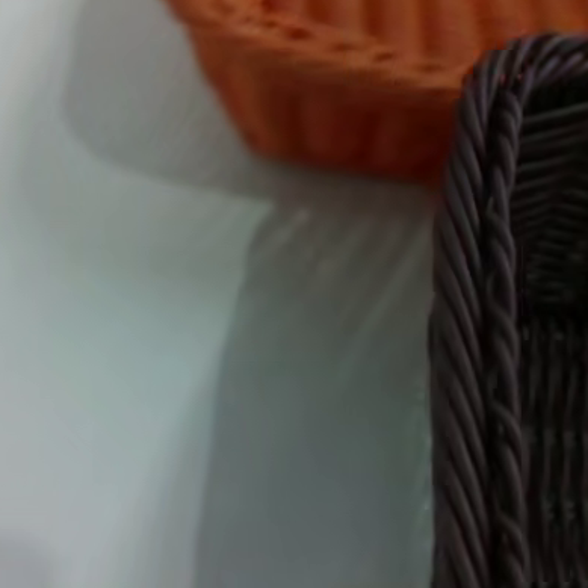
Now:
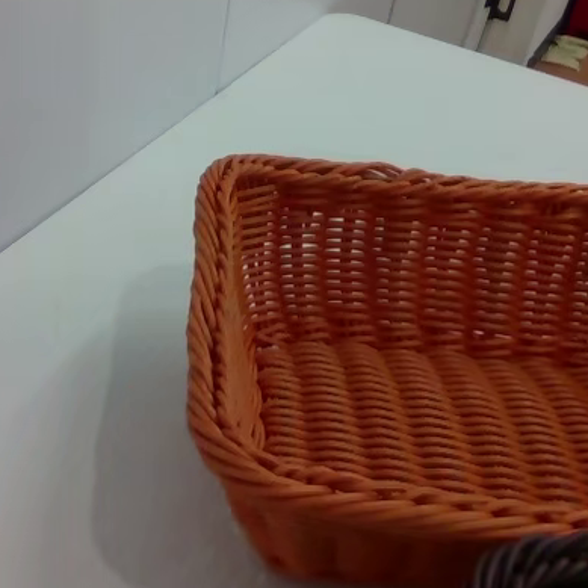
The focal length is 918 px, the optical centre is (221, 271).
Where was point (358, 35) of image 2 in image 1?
out of view
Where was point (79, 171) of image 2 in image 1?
out of view
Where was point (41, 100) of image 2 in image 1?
out of view
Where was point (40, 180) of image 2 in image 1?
out of view
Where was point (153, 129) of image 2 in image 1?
out of view
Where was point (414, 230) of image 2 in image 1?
out of view
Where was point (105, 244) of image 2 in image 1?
out of view
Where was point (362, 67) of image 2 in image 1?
out of view
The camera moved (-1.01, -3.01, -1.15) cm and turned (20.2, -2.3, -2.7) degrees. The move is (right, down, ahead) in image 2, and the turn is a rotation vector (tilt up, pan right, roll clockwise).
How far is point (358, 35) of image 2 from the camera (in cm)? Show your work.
Match in image 1: out of view, so can't triangulate
Depth by eye ≈ 82.1 cm
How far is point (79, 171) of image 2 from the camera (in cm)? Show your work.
Match in image 1: out of view, so can't triangulate
Depth by eye ≈ 55.0 cm
